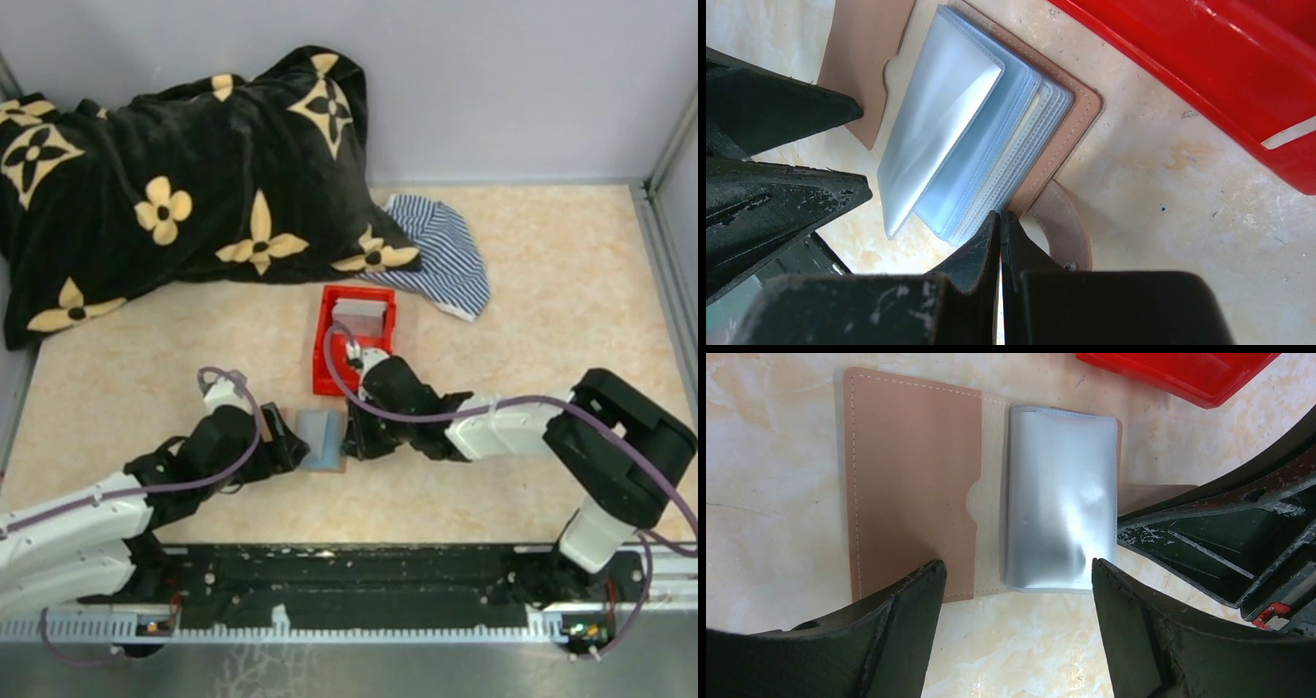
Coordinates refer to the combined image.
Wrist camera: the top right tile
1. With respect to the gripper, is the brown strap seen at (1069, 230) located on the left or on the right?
right
